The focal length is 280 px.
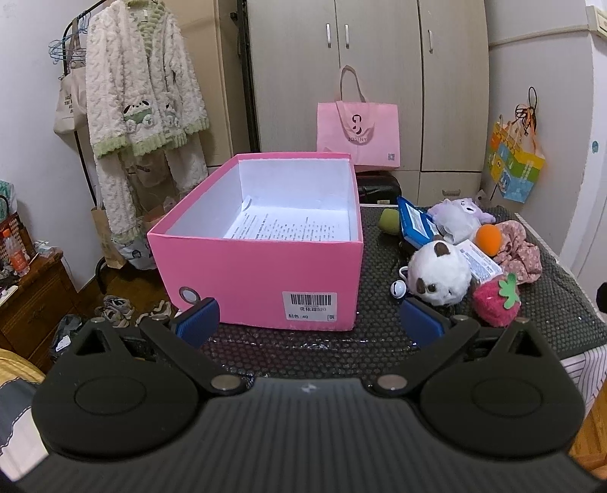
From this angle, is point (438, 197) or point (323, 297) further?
point (438, 197)

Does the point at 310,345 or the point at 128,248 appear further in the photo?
the point at 128,248

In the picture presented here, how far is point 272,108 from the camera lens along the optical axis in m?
1.071

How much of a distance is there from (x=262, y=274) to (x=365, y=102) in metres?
1.015

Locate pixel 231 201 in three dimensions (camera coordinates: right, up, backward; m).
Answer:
(-0.127, 0.055, -0.457)

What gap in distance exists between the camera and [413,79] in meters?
0.985

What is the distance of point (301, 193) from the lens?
1.599 ft

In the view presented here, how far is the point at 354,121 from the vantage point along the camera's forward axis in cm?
98.8

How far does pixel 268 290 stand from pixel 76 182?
1433mm

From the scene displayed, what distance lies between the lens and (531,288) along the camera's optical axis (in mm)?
284

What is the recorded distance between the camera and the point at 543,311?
0.244 metres

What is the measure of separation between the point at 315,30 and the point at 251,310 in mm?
1112

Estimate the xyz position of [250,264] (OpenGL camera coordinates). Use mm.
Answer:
(-48, -25, -233)

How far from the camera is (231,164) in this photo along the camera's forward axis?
1.482 ft

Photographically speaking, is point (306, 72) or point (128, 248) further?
point (128, 248)

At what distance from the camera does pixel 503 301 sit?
0.762 feet

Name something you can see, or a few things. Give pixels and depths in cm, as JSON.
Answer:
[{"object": "printed sheet", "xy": [288, 225], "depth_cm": 45.9}, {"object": "pink box", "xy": [258, 277], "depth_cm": 23.7}]

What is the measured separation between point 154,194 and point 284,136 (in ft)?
2.409
